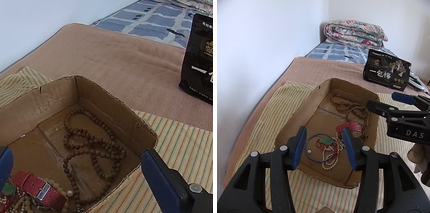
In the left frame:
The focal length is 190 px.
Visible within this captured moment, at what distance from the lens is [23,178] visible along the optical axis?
165 millimetres

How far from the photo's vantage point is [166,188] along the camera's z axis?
80 mm

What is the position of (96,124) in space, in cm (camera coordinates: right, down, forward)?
(-1.5, 2.8, 28.0)

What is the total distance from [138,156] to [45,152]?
12.9cm

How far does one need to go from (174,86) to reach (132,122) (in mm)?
179

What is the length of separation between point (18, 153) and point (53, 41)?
364mm

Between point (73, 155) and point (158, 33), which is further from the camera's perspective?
point (158, 33)

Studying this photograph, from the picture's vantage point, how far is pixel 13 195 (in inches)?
7.49

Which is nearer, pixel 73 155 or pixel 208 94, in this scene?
pixel 73 155

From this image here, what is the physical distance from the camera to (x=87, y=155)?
0.795 feet

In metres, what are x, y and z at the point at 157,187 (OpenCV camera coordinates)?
(0.028, 0.042, 0.089)

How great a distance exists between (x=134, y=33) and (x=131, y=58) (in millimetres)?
185

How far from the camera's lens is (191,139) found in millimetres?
264

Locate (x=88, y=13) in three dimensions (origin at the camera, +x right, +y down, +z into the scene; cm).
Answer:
(-5.7, -35.5, 64.3)

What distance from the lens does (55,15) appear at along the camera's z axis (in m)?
0.51

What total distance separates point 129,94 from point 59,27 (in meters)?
0.36

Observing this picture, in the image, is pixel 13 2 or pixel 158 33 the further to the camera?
pixel 158 33

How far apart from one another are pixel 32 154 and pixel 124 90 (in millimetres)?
202

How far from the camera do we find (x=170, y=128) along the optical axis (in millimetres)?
282

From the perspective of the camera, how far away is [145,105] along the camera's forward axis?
322mm

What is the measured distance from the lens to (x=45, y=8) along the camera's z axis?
463mm

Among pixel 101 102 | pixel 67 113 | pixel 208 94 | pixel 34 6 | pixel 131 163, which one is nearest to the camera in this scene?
pixel 131 163

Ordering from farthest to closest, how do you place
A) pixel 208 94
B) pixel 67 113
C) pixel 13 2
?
pixel 13 2 → pixel 208 94 → pixel 67 113
